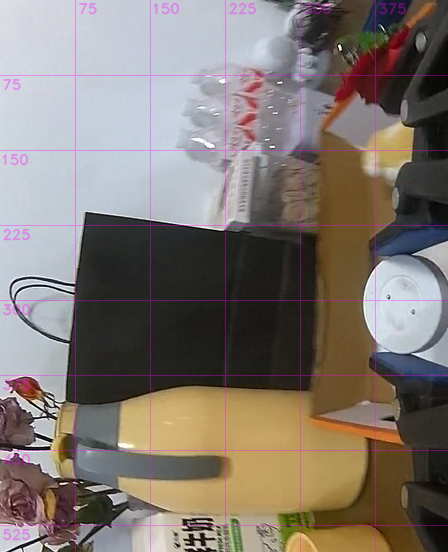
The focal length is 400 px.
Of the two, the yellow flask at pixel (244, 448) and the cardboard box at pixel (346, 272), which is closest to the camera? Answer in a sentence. Pretty sure it's the yellow flask.
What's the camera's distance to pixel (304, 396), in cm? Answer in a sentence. I'd say 40.5cm.
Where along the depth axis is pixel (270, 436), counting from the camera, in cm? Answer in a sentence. Pixel (270, 436) sits about 35.6cm away.
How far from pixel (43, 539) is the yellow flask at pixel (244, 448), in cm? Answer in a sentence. My estimate is 36.9cm.
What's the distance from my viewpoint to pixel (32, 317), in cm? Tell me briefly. 55.9cm, roughly.
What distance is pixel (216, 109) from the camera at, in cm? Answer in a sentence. The depth is 63.3cm.
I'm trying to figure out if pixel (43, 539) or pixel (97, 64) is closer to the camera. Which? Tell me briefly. Pixel (43, 539), I think.
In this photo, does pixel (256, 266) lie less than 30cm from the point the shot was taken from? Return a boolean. False
